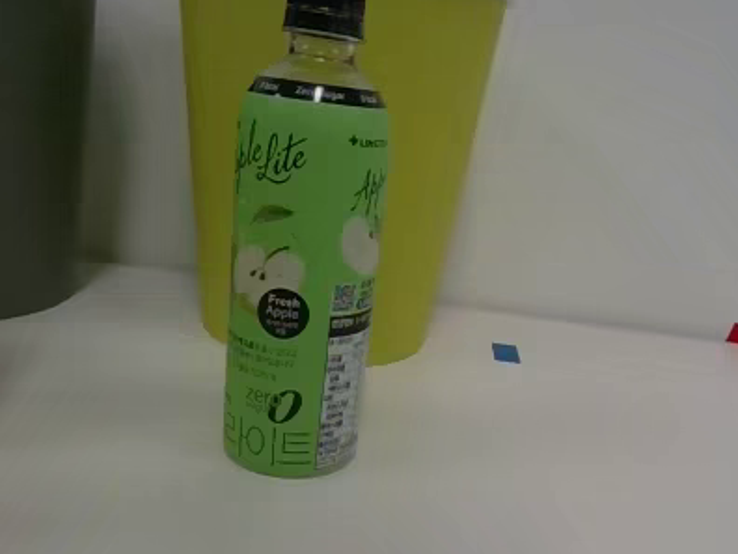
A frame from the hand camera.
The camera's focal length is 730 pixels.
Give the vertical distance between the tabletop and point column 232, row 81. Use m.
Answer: Measured up from the tabletop, point column 232, row 81 is at 0.161 m.
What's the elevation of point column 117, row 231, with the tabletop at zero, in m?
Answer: Point column 117, row 231 is 0.025 m above the tabletop.
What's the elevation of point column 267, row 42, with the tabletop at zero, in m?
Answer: Measured up from the tabletop, point column 267, row 42 is at 0.183 m.
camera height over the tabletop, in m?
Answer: The camera is 0.177 m above the tabletop.
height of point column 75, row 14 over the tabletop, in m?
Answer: Point column 75, row 14 is 0.183 m above the tabletop.
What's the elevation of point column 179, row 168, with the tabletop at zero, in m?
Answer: Point column 179, row 168 is 0.083 m above the tabletop.
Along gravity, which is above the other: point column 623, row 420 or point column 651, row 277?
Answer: The one that's higher is point column 651, row 277.
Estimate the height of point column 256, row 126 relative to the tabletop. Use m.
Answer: Relative to the tabletop, the height of point column 256, row 126 is 0.151 m.
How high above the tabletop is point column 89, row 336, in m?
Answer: Relative to the tabletop, the height of point column 89, row 336 is 0.000 m.
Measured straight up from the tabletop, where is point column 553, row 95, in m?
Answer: Relative to the tabletop, the height of point column 553, row 95 is 0.182 m.
